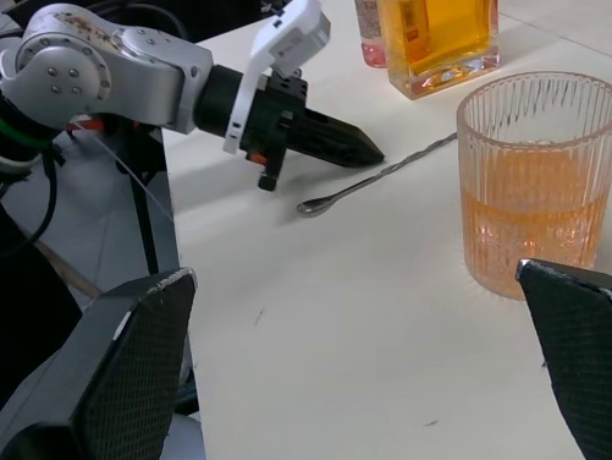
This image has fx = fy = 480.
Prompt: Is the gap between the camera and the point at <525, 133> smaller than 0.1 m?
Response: no

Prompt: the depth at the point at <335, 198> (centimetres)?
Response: 34.8 cm

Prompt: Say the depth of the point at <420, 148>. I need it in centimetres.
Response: 37.0 cm

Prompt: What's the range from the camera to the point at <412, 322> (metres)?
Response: 0.254 m

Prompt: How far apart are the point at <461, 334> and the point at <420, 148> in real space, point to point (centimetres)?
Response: 17.2 cm

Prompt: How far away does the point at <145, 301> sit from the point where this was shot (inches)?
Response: 2.9 in

